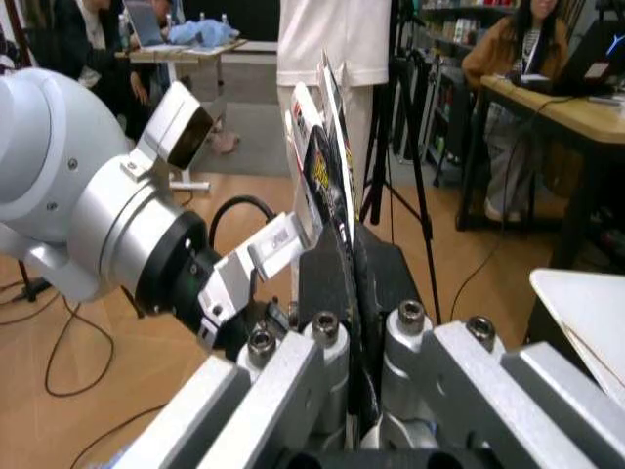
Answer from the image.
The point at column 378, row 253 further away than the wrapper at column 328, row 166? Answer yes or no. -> no
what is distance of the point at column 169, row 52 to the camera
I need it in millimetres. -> Looks like 2074 millimetres.
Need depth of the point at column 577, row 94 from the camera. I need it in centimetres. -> Roughly 143.1 centimetres from the viewpoint.
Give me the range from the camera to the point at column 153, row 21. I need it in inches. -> Around 88.0 inches.
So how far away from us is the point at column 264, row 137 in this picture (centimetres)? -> 343.6 centimetres or so.
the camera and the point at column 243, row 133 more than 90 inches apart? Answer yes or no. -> yes
